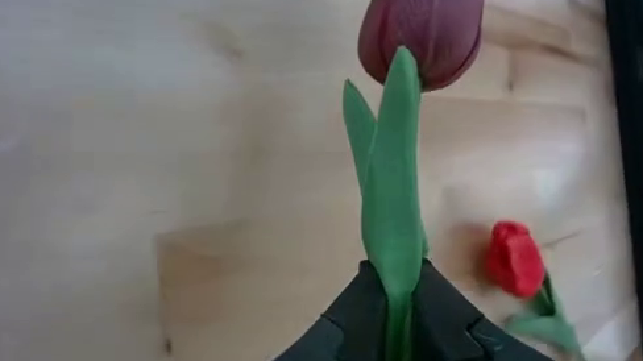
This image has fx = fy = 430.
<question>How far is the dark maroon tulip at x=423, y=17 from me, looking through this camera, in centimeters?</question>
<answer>10.8 cm</answer>
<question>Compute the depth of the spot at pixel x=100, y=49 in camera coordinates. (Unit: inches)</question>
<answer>4.6 in</answer>
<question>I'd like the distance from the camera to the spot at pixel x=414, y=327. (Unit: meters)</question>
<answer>0.077 m</answer>
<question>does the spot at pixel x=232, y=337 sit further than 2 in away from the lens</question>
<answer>yes</answer>
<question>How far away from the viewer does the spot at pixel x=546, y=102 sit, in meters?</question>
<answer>0.288 m</answer>
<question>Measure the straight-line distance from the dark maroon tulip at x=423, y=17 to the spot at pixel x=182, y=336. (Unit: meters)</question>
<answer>0.109 m</answer>
